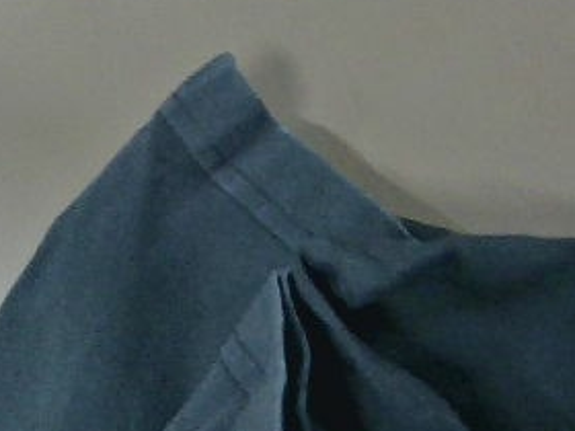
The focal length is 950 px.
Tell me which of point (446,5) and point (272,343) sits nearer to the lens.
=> Point (272,343), by the look of it.
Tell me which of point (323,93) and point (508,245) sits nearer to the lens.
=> Point (508,245), by the look of it.
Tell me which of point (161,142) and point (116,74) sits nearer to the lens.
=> Point (161,142), by the look of it.
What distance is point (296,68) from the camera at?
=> About 27.6 centimetres from the camera.
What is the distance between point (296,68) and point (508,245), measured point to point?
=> ~9.1 centimetres
